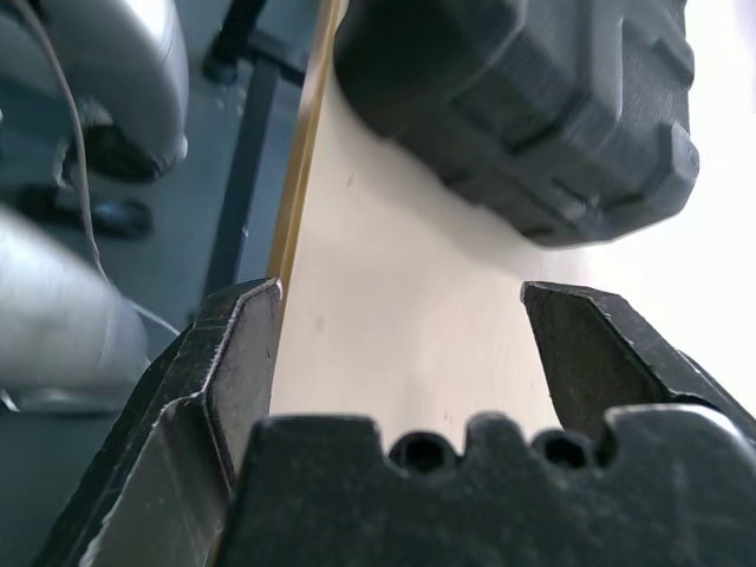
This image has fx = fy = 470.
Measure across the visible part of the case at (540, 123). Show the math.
Actual size ≈ 12.3 cm
Opposite edges: (365, 123), (689, 123)
Size in pixels = 689 − 365 = 324 px
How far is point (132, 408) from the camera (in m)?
0.060
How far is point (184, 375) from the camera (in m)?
0.063
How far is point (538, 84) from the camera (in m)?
0.137
